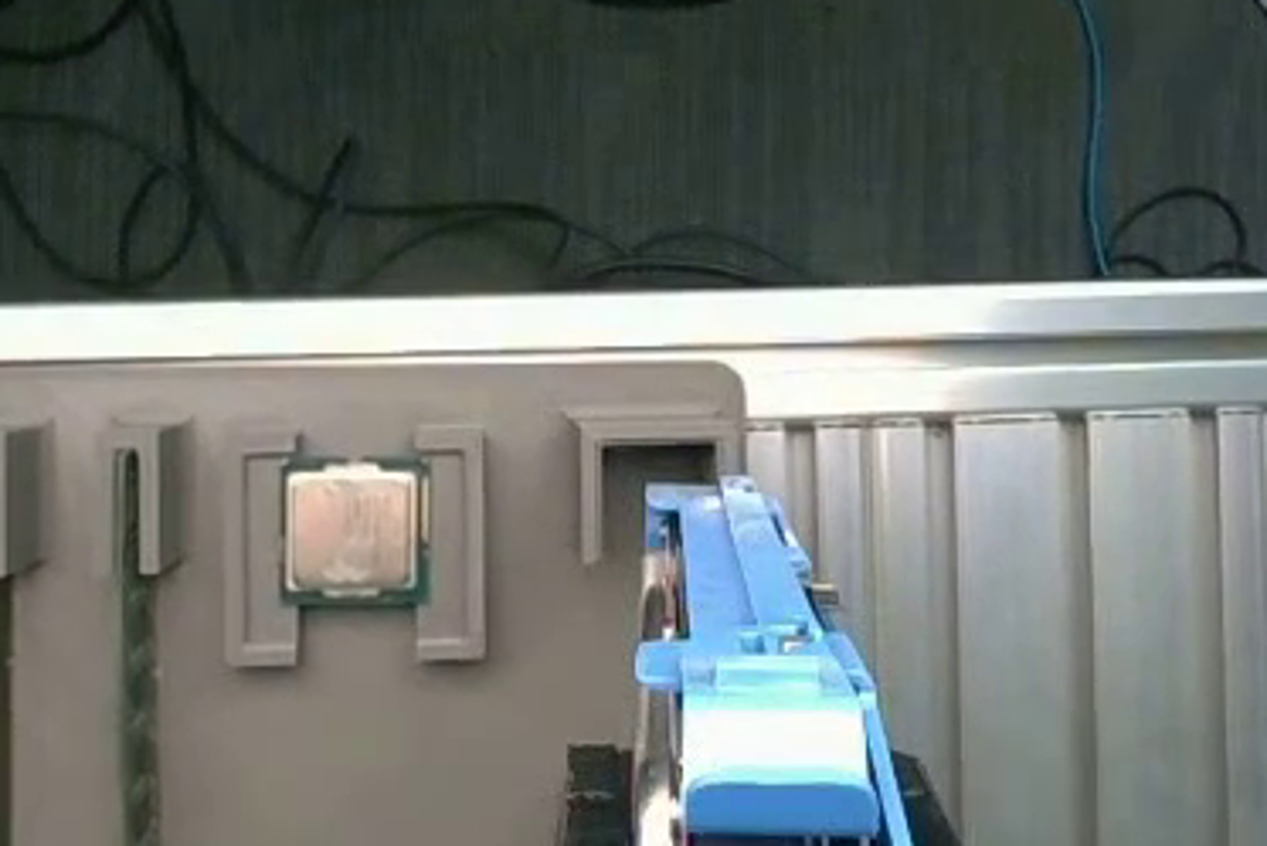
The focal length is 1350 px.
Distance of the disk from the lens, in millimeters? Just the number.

121

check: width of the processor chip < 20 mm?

nope

